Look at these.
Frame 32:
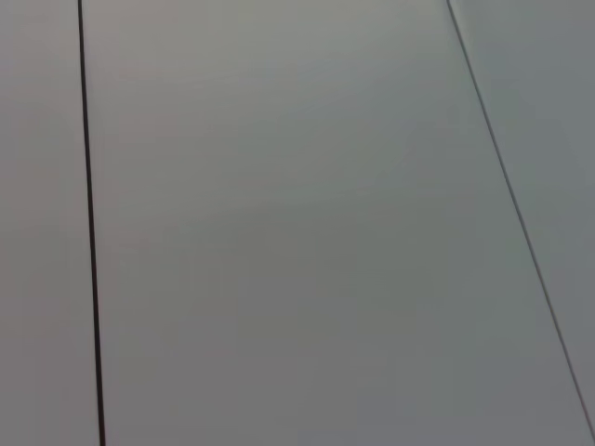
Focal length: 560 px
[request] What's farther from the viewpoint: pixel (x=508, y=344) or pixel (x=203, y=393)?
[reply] pixel (x=508, y=344)
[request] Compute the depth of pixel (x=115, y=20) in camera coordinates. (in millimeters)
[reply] 527
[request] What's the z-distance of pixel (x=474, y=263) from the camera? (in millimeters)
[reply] 517
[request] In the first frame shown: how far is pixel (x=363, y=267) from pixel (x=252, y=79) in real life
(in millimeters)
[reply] 205
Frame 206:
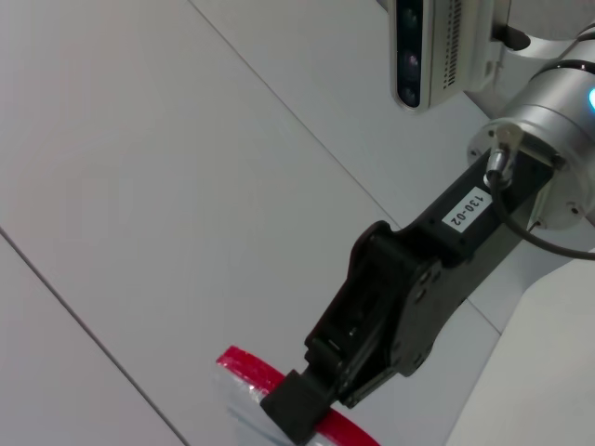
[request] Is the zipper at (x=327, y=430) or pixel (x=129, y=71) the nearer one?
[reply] zipper at (x=327, y=430)
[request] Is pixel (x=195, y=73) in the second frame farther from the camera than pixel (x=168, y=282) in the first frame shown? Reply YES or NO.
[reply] YES.
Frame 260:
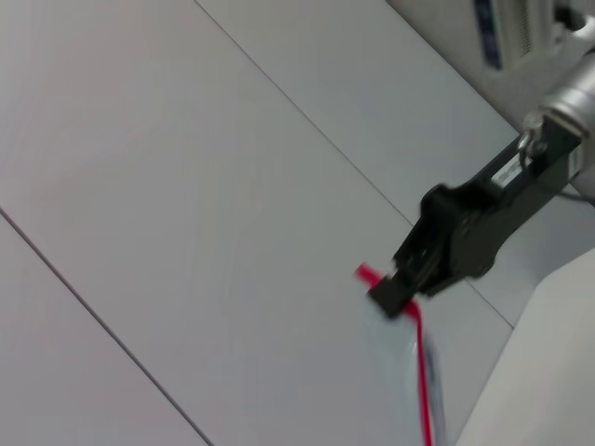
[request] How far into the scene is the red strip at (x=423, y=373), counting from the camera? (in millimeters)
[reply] 592
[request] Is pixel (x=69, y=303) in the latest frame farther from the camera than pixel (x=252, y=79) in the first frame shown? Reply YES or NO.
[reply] NO.
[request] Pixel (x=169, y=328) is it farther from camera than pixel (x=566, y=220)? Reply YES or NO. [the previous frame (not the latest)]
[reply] YES.
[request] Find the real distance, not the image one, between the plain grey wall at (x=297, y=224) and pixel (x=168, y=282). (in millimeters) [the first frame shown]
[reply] 121
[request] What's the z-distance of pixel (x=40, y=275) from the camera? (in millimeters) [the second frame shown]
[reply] 455
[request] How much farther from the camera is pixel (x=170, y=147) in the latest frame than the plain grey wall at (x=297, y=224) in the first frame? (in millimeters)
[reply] 93
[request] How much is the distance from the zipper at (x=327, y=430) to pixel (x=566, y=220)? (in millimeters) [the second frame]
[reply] 136
